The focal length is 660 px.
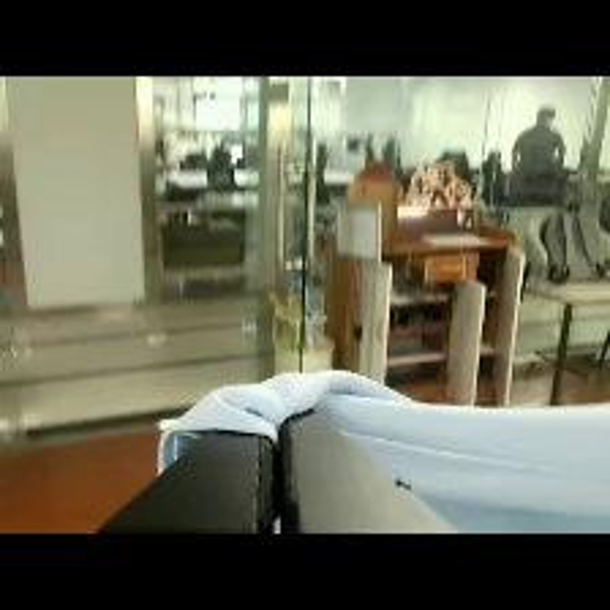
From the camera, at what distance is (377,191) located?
240.4 centimetres

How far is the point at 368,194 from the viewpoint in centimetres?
240.6

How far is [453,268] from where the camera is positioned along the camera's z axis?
2.562 metres

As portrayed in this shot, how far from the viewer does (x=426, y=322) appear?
264.2 cm

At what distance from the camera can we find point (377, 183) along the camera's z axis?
7.867 feet
